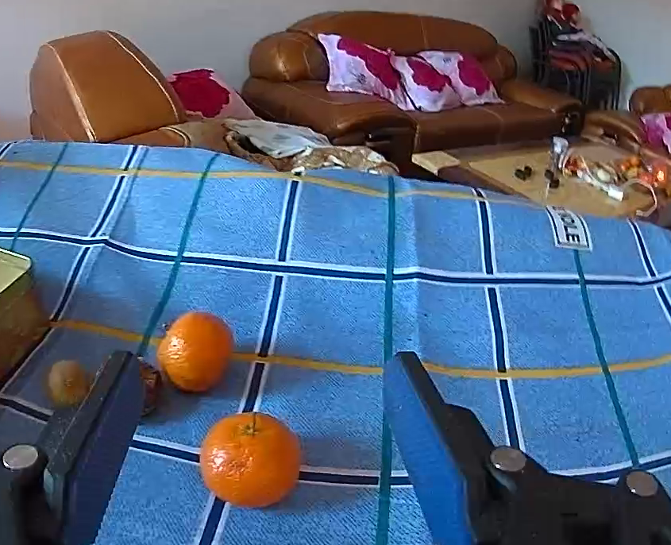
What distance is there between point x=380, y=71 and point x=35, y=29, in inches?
My estimate is 69.3 inches.
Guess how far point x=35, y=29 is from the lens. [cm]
182.4 centimeters.
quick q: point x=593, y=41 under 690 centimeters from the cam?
Yes
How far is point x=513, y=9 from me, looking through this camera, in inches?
Its depth is about 139.3 inches.
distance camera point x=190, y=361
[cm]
It's about 25.4 centimeters away.
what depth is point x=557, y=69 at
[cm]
Roughly 328.7 centimeters.
